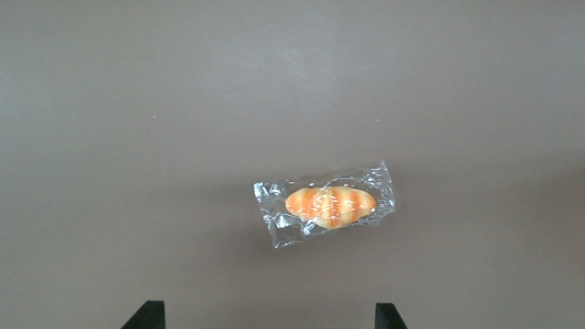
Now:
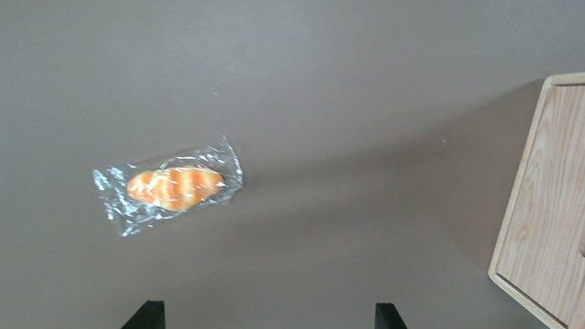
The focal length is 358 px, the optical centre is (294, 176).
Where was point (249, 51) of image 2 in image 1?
[416, 83]
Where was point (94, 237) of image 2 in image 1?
[248, 246]
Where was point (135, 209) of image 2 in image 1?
[290, 223]
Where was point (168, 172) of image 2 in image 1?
[330, 191]
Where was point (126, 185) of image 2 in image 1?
[285, 200]
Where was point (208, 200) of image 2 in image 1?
[361, 221]
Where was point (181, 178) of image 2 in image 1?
[342, 198]
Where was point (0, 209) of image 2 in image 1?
[170, 214]
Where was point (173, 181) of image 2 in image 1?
[335, 200]
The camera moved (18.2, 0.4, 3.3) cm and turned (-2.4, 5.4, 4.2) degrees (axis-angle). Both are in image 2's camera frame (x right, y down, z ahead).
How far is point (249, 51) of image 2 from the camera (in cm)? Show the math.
Match in image 1: (416, 83)
Lens distortion: small
Without the rotation = (416, 83) rotated by (2.4, -5.4, -4.2) degrees = (373, 62)
Parallax in x = 373 − 249 = 124 px
Pixels from centre = 373 − 294 = 79 px
Depth = (focal length × move right − pixels from centre × move ahead) ÷ parallax = (358 × 18.2 − 79 × 3.3) ÷ 124 = (6515.6 − 260.7) ÷ 124 = 6254.9 ÷ 124 = 50.4 cm
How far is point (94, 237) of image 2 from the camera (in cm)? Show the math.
Match in image 1: (248, 246)
Lens distortion: small
Without the rotation = (248, 246) rotated by (2.4, -5.4, -4.2) degrees = (218, 236)
Parallax in x = 218 − 94 = 124 px
Pixels from centre = 218 − 294 = -76 px
Depth = (focal length × move right − pixels from centre × move ahead) ÷ parallax = (358 × 18.2 − (-76) × 3.3) ÷ 124 = (6515.6 − (-250.8)) ÷ 124 = 6766.4 ÷ 124 = 54.6 cm
